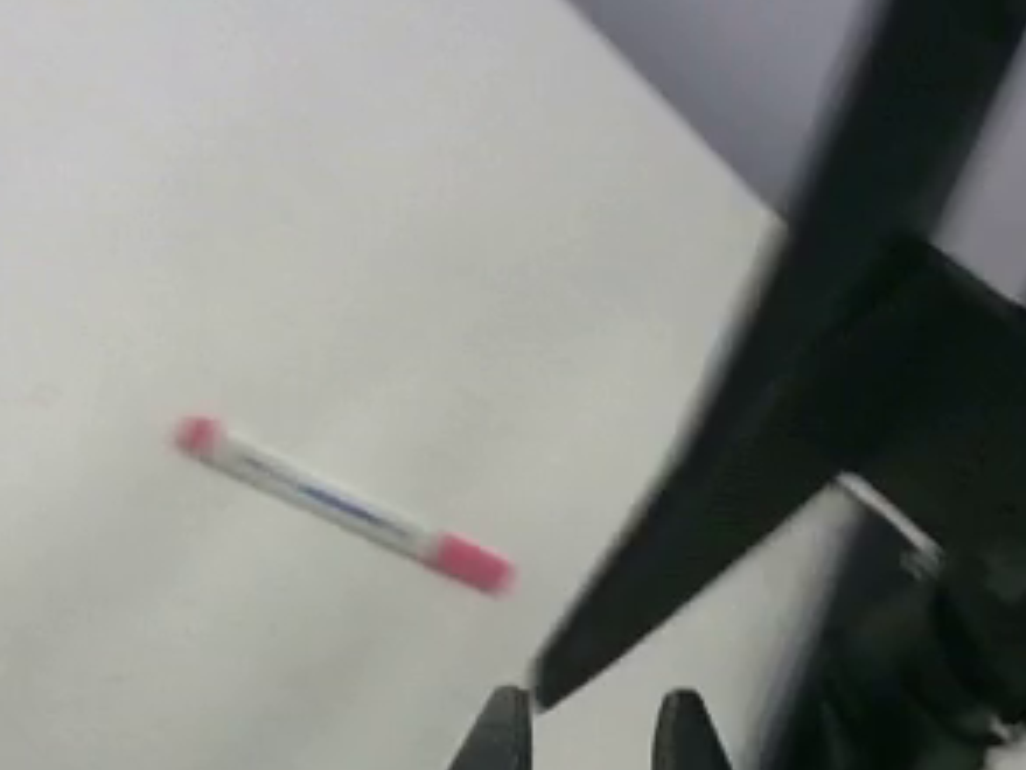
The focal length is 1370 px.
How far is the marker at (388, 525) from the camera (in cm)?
45.9
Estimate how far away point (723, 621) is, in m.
0.555
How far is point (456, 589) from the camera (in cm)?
47.4
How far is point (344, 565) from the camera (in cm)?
44.9
